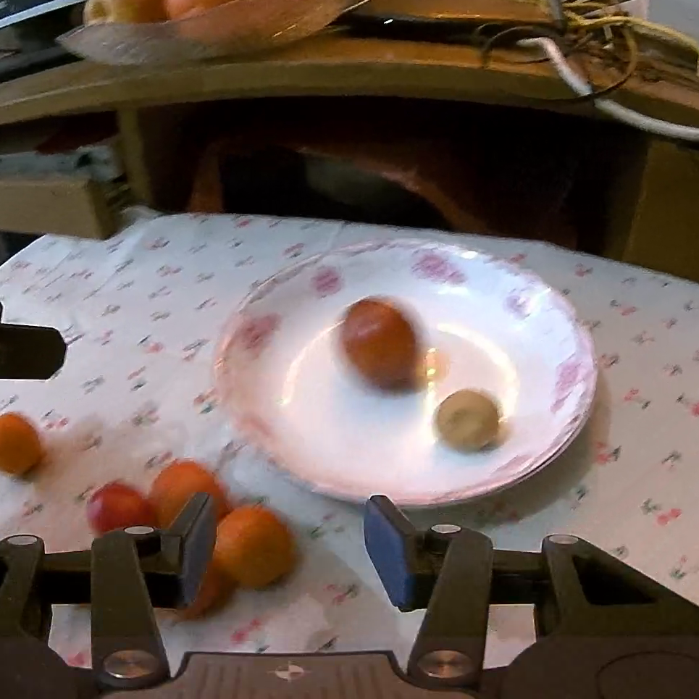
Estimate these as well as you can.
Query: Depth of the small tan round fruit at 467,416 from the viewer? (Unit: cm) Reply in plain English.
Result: From the lens, the small tan round fruit at 467,416 is about 21.8 cm away.
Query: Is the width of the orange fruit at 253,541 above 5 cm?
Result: No.
